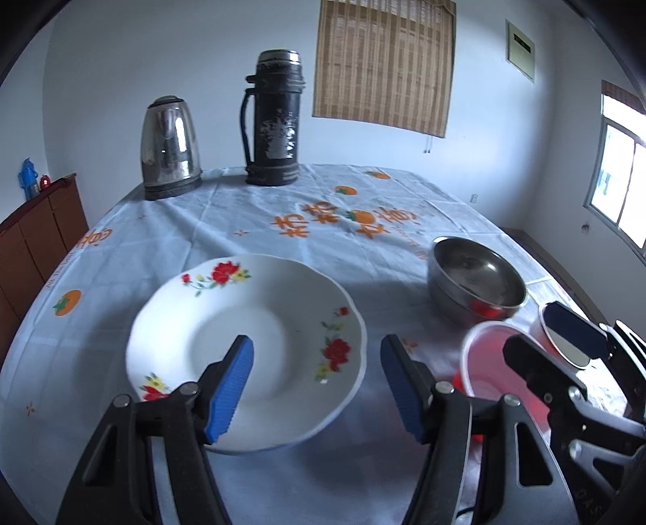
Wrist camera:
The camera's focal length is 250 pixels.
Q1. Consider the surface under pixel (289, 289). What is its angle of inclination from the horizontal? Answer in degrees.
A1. 36°

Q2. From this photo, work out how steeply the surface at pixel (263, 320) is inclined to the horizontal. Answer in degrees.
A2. 9°

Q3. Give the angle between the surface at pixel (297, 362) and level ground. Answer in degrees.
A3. 21°

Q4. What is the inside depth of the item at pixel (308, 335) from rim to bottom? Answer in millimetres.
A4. 31 mm

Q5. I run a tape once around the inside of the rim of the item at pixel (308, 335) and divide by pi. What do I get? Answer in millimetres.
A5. 164 mm

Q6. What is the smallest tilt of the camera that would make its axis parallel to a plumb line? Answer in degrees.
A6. 55°

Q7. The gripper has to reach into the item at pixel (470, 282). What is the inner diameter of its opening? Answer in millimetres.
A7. 115 mm

